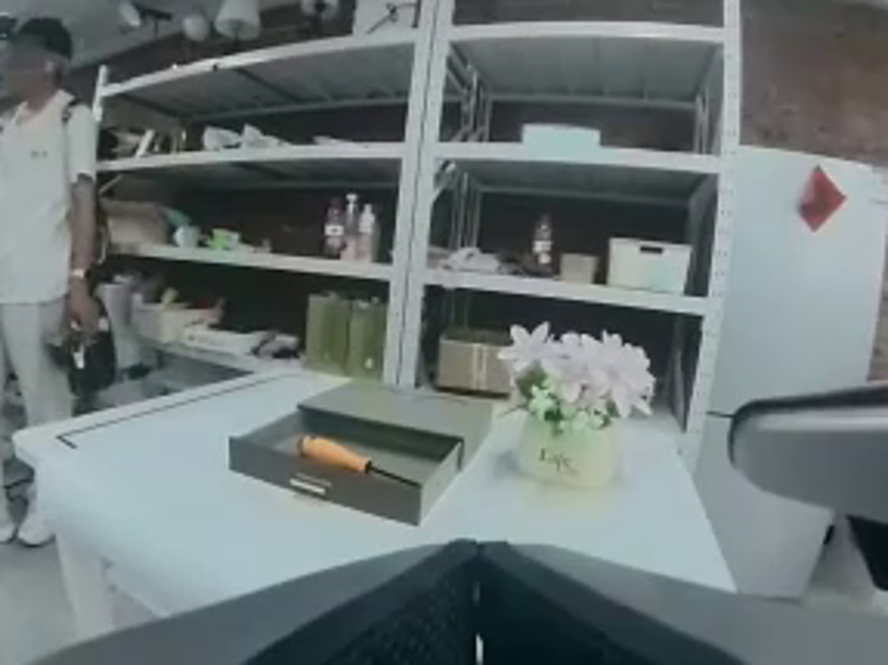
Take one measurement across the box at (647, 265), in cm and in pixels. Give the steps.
Actual size ≈ 24.4 cm
Endpoints: (607, 261), (687, 270)
Size in pixels = √((687 - 607)² + (270 - 261)²) = 81 px
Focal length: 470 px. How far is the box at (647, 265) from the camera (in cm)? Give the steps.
Distance from the camera = focal length · actual size / size in pixels = 470 · 24.4 / 81 = 141.6 cm
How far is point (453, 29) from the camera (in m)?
1.465
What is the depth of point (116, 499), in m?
0.381
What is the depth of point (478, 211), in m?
2.107
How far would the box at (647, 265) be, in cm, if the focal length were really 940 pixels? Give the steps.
Distance from the camera = focal length · actual size / size in pixels = 940 · 24.4 / 81 = 283.2 cm
